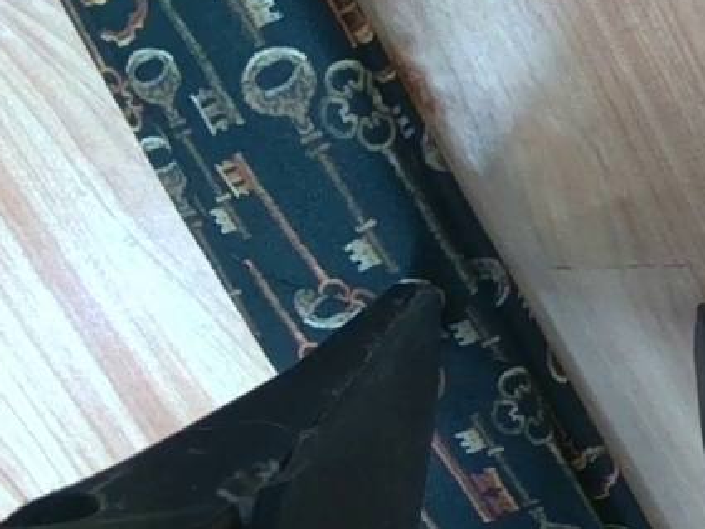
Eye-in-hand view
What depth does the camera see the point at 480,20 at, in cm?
about 14 cm

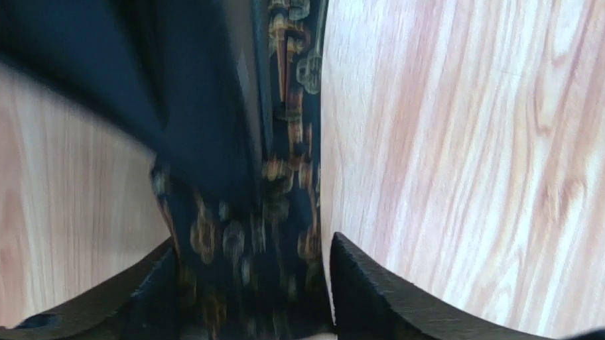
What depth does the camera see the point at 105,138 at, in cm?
about 14 cm

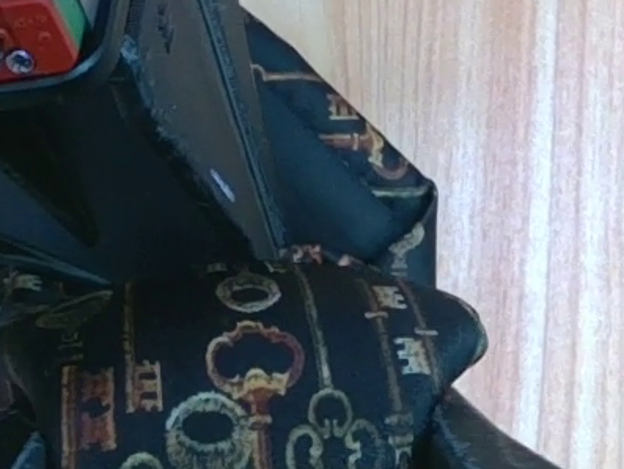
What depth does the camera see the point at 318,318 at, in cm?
about 12 cm

